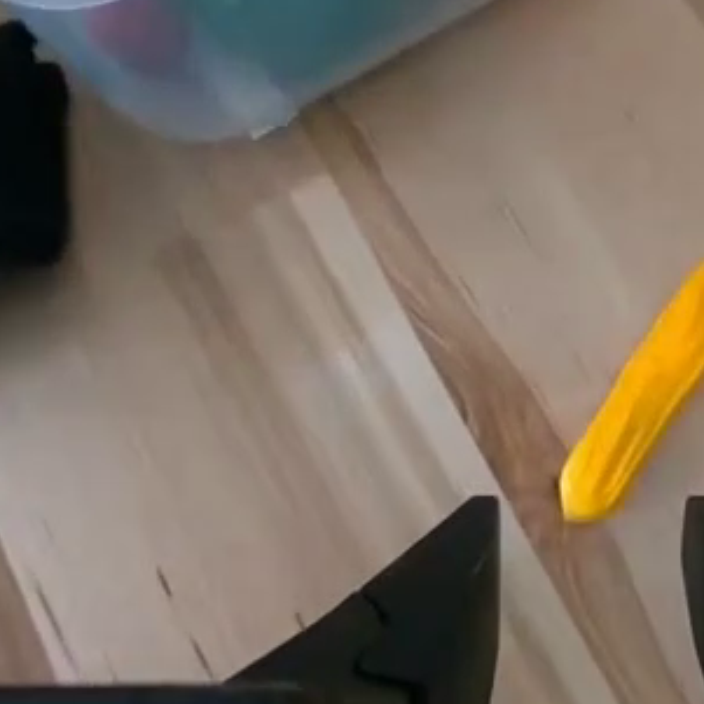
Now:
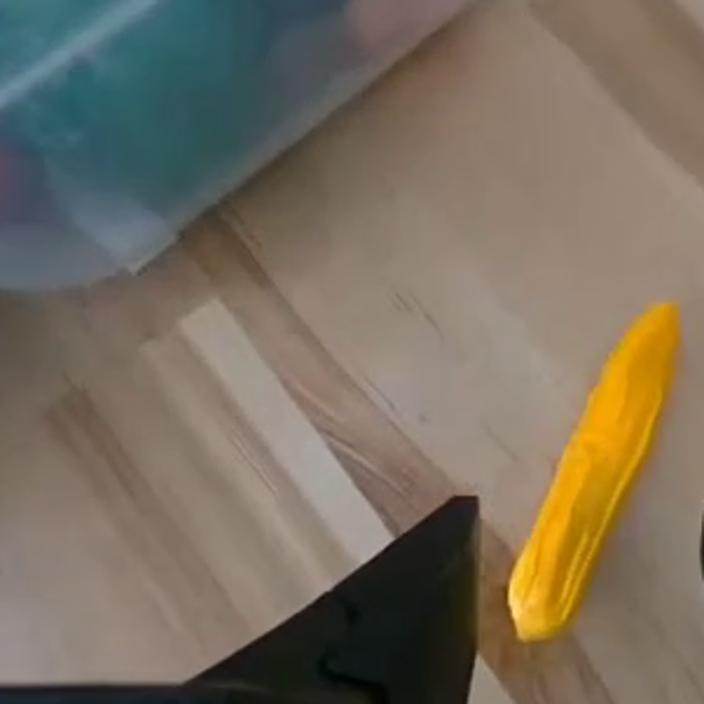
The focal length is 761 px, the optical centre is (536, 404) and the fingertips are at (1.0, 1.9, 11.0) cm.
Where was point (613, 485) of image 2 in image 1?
[671, 395]
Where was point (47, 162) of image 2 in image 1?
[195, 23]
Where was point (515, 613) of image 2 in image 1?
[564, 496]
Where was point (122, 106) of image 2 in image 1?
out of view
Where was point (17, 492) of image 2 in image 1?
[127, 318]
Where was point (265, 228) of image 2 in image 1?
[378, 118]
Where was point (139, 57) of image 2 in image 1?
out of view
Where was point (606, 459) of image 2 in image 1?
[667, 372]
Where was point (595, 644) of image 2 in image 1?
[628, 537]
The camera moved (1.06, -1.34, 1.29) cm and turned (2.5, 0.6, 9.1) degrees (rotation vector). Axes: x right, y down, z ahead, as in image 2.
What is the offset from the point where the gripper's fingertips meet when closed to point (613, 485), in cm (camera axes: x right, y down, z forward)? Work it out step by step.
In image 1: (671, 395)
Lens distortion: small
With the camera's turn undone = (671, 395) rotated by (-2.5, -0.6, -9.1) degrees = (662, 407)
Parallax in y = 407 - 485 = -78 px
Pixels from centre = 407 - 404 = 3 px
Depth = (focal length * move down - pixels from centre * move ahead) / parallax = (761 * (-1.34) - 3 * 1.29) / (-78) = (-1019.74 - 3.87) / (-78) = -1023.61 / (-78) = 13.1 cm
Right of the camera = (x - centre x) * depth / focal length = (613 - 536) * 13.1 / 761 = 1.3 cm
Down from the camera = (y - centre y) * depth / focal length = (485 - 404) * 13.1 / 761 = 1.4 cm
From the fingertips = (right, down, depth) - fingertips = (1.3, 1.4, 13.1) - (1.0, 1.9, 11.0) = (0.3, -0.5, 2.1) cm
If I closed now, would that point be between the fingertips? no
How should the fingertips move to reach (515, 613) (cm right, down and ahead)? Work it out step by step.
In image 1: (564, 496)
Lens distortion: small
With the camera's turn undone = (564, 496) rotated by (-2.5, -0.6, -9.1) degrees = (573, 525)
Parallax in y = 525 - 613 = -88 px
Pixels from centre = 525 - 404 = 121 px
Depth = (focal length * move down - pixels from centre * move ahead) / parallax = (761 * (-1.34) - 121 * 1.29) / (-88) = (-1019.74 - 156.09) / (-88) = -1175.83 / (-88) = 13.4 cm
Right of the camera = (x - centre x) * depth / focal length = (515 - 536) * 13.4 / 761 = -0.4 cm
Down from the camera = (y - centre y) * depth / focal length = (613 - 404) * 13.4 / 761 = 3.7 cm
From the fingertips = (right, down, depth) - fingertips = (-0.4, 3.7, 13.4) - (1.0, 1.9, 11.0) = (-1.4, 1.8, 2.4) cm
If I closed now, would that point be between the fingertips? no
